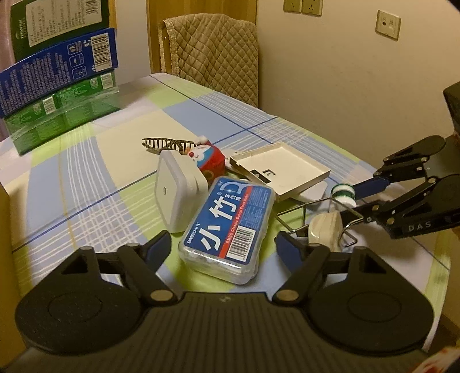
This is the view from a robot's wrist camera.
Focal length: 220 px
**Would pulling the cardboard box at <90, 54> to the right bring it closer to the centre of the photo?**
Yes

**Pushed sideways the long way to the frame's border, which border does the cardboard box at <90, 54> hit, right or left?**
Right

